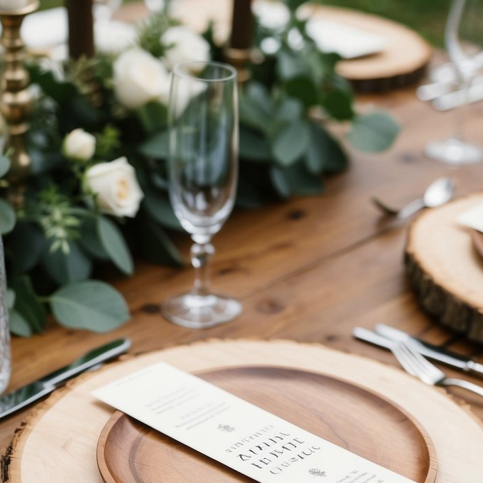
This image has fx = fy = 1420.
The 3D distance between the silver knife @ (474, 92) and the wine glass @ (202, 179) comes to 806 mm.
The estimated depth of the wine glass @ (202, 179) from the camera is 1143 mm.
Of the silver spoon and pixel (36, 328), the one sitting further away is the silver spoon.
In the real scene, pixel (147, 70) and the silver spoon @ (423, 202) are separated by 333 mm, point to point.
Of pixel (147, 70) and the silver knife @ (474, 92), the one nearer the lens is pixel (147, 70).
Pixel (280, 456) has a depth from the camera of 928 mm.
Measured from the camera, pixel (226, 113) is 1117 mm away.
